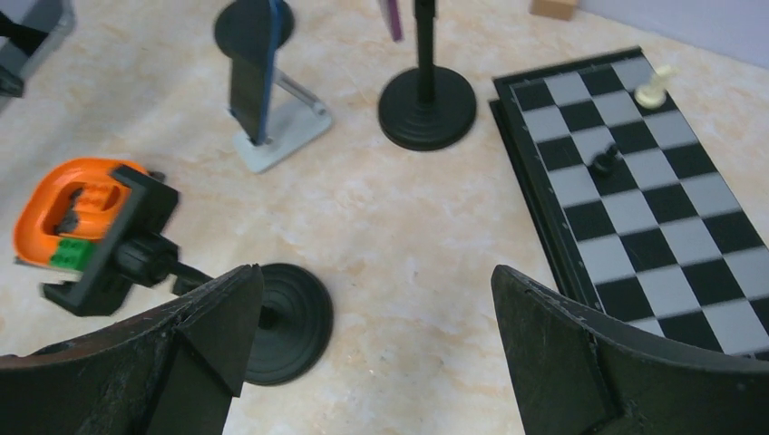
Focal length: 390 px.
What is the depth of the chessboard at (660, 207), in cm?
32.9
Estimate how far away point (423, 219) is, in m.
0.398
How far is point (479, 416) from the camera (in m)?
0.322
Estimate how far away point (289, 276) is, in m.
0.376
